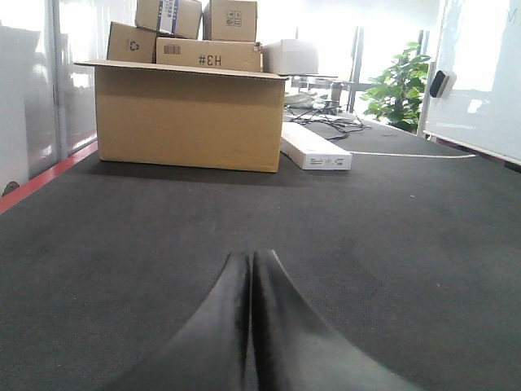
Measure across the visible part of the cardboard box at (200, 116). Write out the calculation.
True size ≈ 43.8 cm
Endpoints: (96, 109), (281, 123)
Size in pixels = sqrt((281 - 96)^2 + (123 - 109)^2) = 186 px
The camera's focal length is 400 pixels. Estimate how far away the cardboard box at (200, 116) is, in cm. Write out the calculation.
Depth = focal length * true size / size in pixels = 400 * 43.8 / 186 = 94.2 cm
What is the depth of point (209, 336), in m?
0.073
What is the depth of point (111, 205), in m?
0.712
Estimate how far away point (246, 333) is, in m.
0.081
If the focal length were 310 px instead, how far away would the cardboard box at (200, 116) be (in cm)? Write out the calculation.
Depth = focal length * true size / size in pixels = 310 * 43.8 / 186 = 73.0 cm
